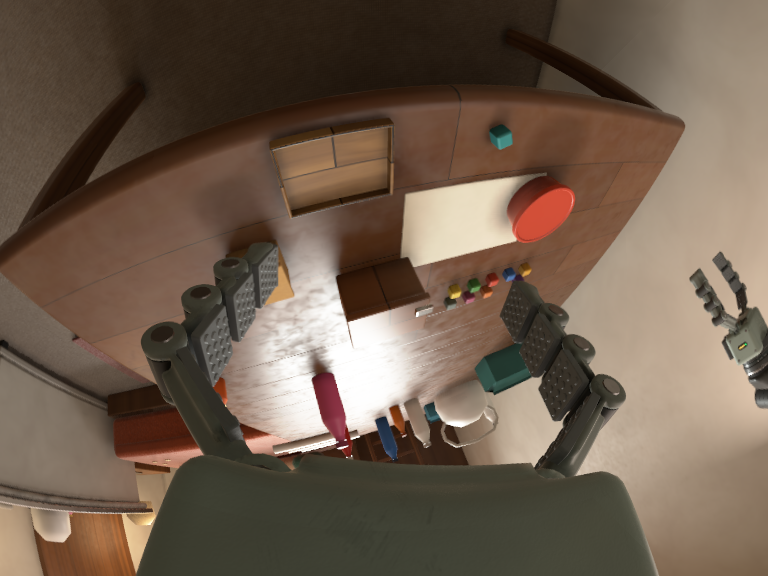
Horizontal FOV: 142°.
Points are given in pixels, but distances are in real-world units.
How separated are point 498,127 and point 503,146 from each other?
26 mm

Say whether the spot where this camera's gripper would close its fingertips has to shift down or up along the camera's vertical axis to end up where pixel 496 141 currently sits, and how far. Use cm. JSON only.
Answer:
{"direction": "up", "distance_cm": 18.4}

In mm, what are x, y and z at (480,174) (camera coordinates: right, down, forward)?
(141, -166, 417)

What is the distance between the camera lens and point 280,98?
85.0cm

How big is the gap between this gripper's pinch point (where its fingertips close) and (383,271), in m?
0.358

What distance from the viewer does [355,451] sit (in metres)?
3.474

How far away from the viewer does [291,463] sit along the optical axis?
2.955 metres

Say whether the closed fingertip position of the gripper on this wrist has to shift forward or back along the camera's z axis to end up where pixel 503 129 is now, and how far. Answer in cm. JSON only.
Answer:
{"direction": "forward", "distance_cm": 19.0}

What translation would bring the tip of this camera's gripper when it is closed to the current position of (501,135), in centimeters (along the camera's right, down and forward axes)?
(14.2, -18.8, 18.8)

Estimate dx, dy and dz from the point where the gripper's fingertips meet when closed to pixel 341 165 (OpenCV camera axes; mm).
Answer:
(-53, -134, 177)

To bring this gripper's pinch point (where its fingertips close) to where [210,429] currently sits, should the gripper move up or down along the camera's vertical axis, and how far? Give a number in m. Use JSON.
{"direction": "down", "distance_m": 0.034}

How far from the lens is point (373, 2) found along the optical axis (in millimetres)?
660

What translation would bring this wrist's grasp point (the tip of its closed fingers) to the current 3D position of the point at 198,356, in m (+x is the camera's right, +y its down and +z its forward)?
(-0.063, 0.024, -0.068)

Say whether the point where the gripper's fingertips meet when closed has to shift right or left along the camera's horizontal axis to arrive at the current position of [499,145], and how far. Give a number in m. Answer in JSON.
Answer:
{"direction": "right", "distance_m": 0.142}

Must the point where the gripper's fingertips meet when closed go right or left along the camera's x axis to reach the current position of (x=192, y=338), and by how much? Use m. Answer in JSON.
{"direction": "left", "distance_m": 0.062}

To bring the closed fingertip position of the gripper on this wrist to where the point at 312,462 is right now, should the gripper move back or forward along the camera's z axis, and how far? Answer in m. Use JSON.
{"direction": "back", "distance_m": 0.105}

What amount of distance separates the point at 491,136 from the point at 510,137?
0.025m

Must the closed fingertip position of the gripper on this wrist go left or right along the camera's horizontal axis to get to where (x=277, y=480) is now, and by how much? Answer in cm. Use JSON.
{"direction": "left", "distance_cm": 2.1}

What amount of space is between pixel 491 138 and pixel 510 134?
28mm

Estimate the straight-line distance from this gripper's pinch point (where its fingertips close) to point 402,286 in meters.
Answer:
0.342
